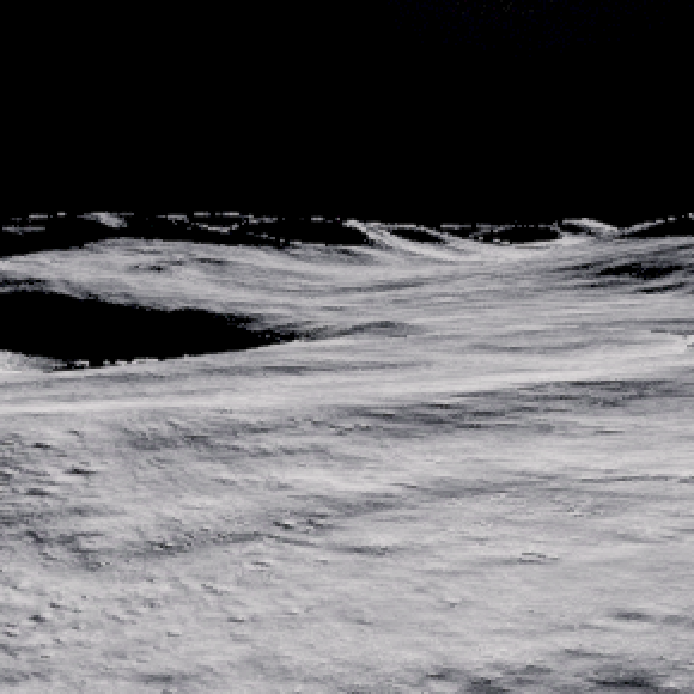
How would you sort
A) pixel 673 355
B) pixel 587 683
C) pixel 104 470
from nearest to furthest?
pixel 587 683 < pixel 104 470 < pixel 673 355

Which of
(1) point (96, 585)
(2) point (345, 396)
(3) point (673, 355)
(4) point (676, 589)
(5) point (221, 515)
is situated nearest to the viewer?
(4) point (676, 589)

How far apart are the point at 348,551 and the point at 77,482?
14081 mm

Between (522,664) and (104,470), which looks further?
(104,470)

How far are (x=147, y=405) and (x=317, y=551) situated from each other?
3320 cm

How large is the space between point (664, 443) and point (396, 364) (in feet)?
164

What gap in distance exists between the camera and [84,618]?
15232 millimetres

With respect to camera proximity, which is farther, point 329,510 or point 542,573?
point 329,510

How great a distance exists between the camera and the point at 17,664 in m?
13.0

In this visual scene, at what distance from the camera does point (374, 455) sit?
31.5m

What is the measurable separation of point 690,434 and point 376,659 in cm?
2442

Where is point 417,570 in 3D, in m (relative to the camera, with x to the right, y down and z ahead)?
(1.57, 5.12, 16.83)

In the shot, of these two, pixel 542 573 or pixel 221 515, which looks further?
pixel 221 515

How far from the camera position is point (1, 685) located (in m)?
12.1

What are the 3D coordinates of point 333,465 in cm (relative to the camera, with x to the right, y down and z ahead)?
(-58, 487, 3005)

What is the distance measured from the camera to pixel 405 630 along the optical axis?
13.3 m

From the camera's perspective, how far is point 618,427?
35195 mm

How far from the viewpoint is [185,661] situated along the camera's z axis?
12.6 metres

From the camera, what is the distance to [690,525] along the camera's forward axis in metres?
18.7

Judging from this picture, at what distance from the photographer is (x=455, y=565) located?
17.0m

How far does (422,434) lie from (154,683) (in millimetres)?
24464

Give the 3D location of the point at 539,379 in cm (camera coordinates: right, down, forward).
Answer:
(1189, 259, 5026)

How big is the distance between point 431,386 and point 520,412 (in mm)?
12671
